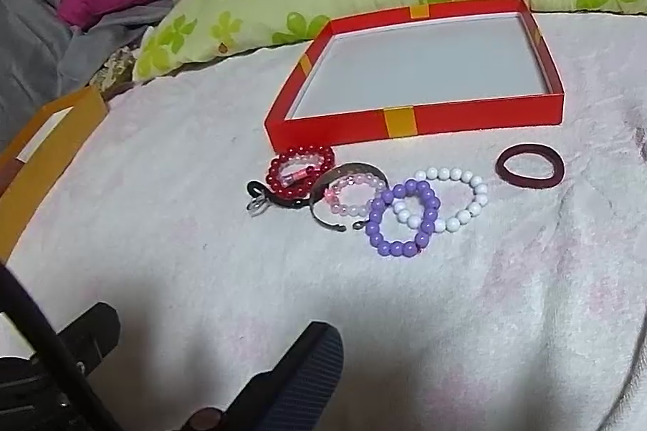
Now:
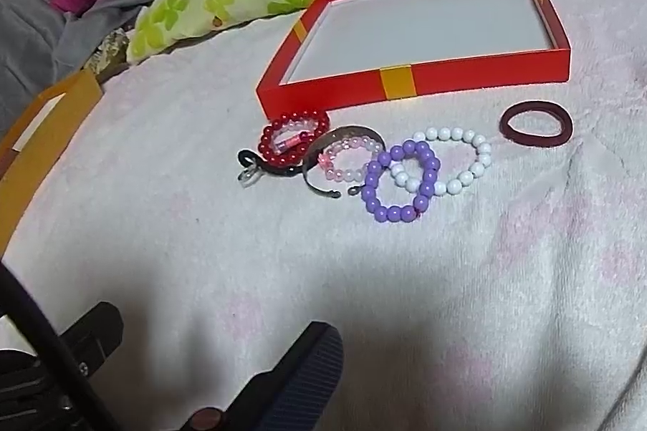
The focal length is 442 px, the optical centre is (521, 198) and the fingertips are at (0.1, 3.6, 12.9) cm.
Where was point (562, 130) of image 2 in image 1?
[554, 173]
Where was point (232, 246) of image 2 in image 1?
[238, 273]
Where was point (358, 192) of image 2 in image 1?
[362, 227]
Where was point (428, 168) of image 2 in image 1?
[428, 206]
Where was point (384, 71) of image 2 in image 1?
[387, 110]
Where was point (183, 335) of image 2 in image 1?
[188, 351]
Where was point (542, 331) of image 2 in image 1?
[532, 359]
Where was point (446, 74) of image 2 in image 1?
[446, 115]
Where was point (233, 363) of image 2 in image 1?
[239, 381]
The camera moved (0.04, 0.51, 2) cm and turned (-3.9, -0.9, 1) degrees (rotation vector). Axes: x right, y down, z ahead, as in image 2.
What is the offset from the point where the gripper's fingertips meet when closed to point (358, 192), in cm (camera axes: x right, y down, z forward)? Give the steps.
In image 1: (362, 227)
Lens distortion: small
Without the rotation = (362, 227) rotated by (3.9, 0.9, -1) degrees = (370, 199)
Parallax in x = 370 − 358 = 12 px
Pixels from centre = 370 − 521 = -151 px
Depth = (focal length × move right − pixels from centre × move ahead) ÷ parallax = (442 × 0.04 − (-151) × 2) ÷ 12 = (17.68 − (-302)) ÷ 12 = 319.68 ÷ 12 = 26.6 cm
Right of the camera ≈ -10.4 cm
Down from the camera ≈ -0.3 cm
Offset = (right, down, depth) − fingertips = (-10.4, -0.3, 26.6) − (0.1, 3.6, 12.9) = (-10.5, -3.9, 13.7) cm
If I closed now, would that point be between the fingertips? no
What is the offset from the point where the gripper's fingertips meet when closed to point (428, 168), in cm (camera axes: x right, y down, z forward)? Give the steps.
In image 1: (428, 206)
Lens distortion: small
Without the rotation = (428, 206) rotated by (3.9, 0.9, -1) degrees = (435, 177)
Parallax in y = 177 − 168 = 9 px, too small to triangulate
Depth ≈ 26.8 cm
Right of the camera ≈ -5.8 cm
Down from the camera ≈ -1.8 cm
Offset = (right, down, depth) − fingertips = (-5.8, -1.8, 26.8) − (0.1, 3.6, 12.9) = (-5.9, -5.4, 13.9) cm
If I closed now, would that point be between the fingertips? no
